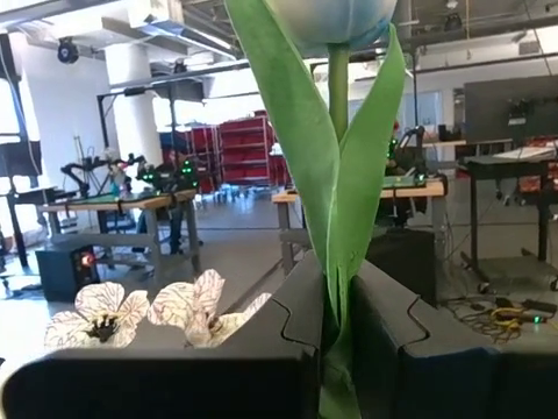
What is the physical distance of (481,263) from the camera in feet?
8.951

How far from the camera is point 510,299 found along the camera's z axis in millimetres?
2337

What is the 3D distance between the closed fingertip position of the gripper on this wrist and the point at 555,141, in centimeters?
299.9

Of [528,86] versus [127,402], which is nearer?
[127,402]

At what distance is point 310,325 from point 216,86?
5062 mm

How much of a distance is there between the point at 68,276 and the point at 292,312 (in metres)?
3.106

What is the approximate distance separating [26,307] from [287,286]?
2.934 metres

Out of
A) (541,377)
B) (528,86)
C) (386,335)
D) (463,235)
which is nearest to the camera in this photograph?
(541,377)

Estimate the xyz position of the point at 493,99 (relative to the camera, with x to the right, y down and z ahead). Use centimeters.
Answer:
(150.1, -76.9, 252.8)

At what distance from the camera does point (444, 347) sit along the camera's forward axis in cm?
5.6

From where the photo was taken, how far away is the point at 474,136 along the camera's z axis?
2591 millimetres

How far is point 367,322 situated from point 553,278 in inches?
125.97

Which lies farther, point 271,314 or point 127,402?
point 271,314

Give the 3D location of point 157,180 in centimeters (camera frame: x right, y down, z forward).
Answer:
(-92.8, -22.0, 296.4)

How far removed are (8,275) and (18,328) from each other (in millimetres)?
903

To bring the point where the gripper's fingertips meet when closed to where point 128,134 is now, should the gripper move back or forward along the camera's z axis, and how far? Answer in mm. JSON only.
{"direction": "forward", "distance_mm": 3517}

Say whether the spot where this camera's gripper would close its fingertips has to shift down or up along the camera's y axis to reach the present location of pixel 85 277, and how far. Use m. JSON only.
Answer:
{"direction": "down", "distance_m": 0.477}

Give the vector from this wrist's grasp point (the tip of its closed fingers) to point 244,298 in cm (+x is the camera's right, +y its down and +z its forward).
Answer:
(-23.8, 56.3, 238.8)

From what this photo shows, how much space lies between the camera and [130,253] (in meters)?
3.303

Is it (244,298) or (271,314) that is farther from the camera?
(244,298)

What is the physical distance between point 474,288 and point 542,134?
45.30 inches

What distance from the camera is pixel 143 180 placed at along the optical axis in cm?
292.7

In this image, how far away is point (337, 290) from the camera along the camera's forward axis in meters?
0.088

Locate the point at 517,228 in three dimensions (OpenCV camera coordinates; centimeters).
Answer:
(224.6, 18.1, 339.3)

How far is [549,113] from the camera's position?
2425 mm

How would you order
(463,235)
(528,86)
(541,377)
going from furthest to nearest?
(463,235), (528,86), (541,377)

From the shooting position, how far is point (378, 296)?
76 millimetres
